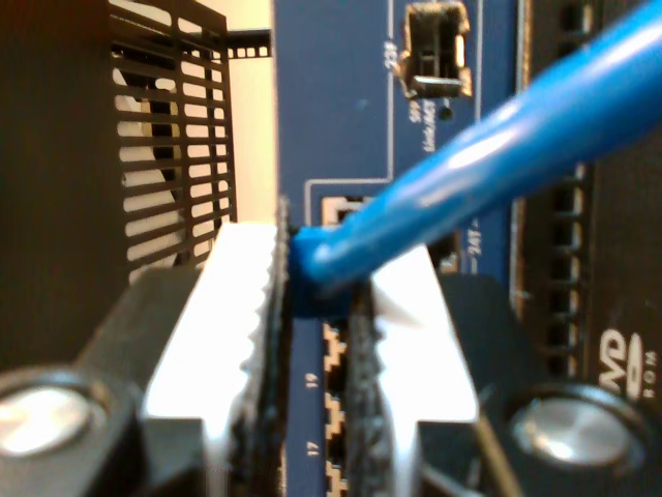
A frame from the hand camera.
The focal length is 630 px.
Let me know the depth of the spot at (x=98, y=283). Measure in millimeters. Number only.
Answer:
343
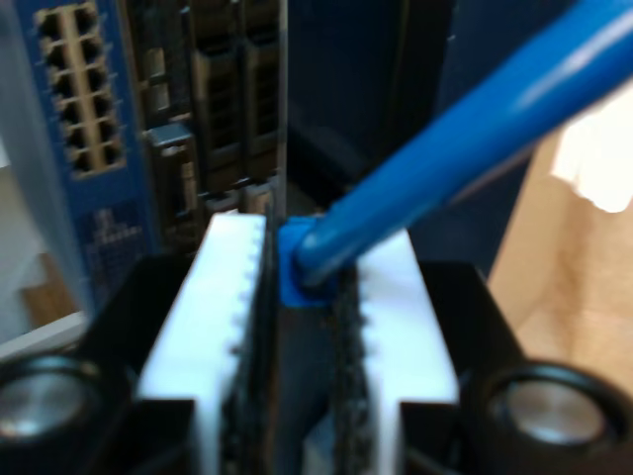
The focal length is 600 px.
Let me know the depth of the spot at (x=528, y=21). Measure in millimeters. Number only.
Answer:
367
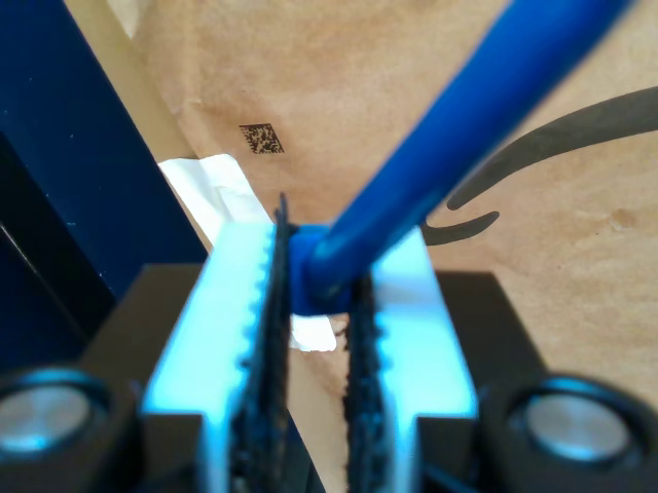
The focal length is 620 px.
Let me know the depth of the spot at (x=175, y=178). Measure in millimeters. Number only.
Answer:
343
